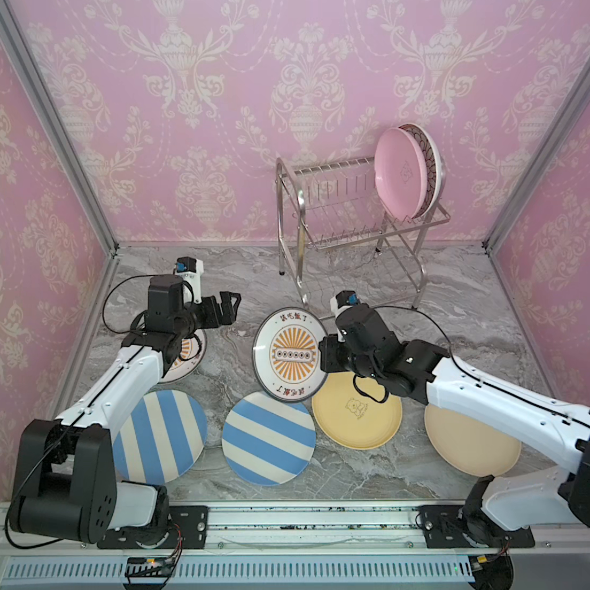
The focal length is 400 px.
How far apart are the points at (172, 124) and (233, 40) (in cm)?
24.9
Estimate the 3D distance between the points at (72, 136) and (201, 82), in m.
0.369
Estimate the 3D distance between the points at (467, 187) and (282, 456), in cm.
86.3
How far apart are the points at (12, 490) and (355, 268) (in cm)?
94.9
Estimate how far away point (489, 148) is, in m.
1.016
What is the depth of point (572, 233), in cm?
94.4
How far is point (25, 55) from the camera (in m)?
0.826
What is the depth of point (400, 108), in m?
0.935
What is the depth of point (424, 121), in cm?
96.3
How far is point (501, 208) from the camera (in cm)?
116.6
